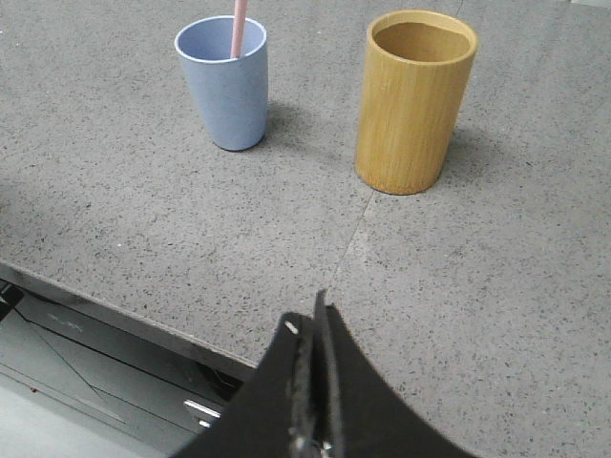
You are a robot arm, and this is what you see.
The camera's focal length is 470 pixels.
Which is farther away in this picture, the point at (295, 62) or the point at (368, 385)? point at (295, 62)
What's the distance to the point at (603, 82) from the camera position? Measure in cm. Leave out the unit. 53.1
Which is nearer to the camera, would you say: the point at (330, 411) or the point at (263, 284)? point at (330, 411)
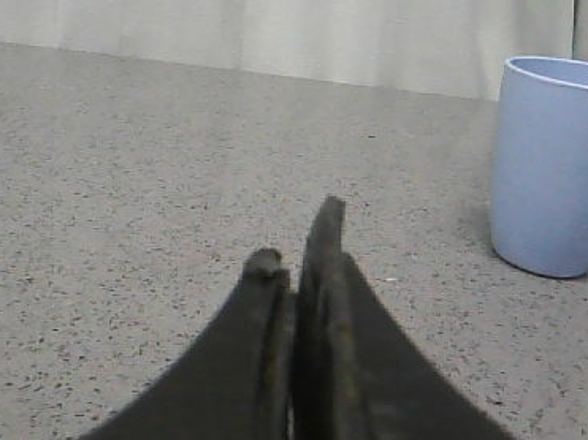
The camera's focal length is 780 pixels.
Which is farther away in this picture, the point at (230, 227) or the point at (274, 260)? point at (230, 227)
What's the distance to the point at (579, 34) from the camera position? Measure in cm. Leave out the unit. 76.9
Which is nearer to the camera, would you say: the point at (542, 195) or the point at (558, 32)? point at (542, 195)
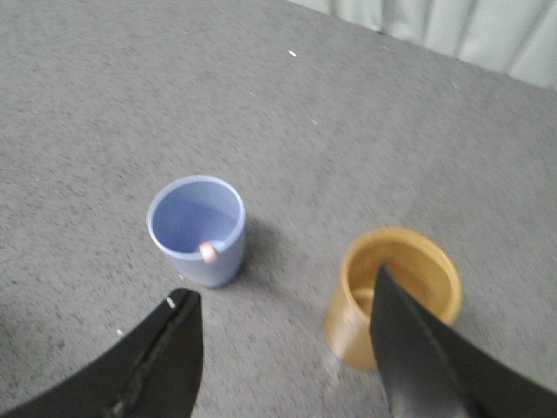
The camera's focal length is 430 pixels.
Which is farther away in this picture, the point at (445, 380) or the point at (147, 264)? point at (147, 264)
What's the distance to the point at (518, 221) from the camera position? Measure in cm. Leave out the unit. 46.7
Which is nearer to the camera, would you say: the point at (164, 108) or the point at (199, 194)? point at (199, 194)
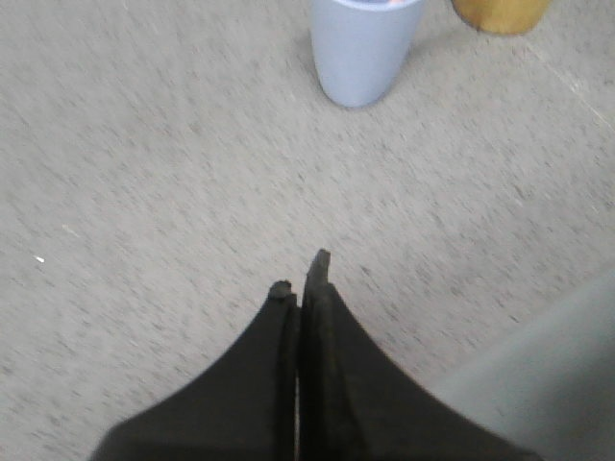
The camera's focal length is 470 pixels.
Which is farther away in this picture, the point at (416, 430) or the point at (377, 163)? point at (377, 163)
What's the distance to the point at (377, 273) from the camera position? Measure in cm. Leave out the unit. 31.3
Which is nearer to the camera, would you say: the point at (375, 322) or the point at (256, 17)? point at (375, 322)
